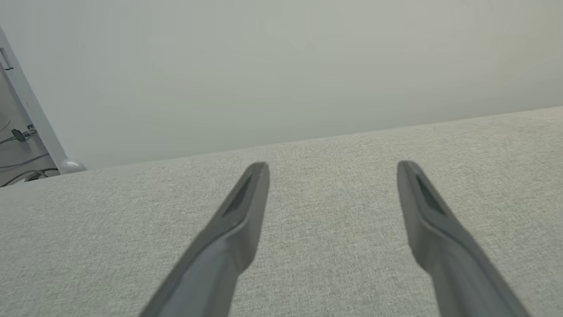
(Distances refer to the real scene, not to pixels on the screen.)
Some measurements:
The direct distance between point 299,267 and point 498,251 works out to five inches.
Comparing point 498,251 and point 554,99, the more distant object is point 554,99.
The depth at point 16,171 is forty-eight inches.
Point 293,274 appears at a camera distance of eight inches.
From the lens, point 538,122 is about fourteen inches away.
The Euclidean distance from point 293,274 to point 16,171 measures fifty-four inches.
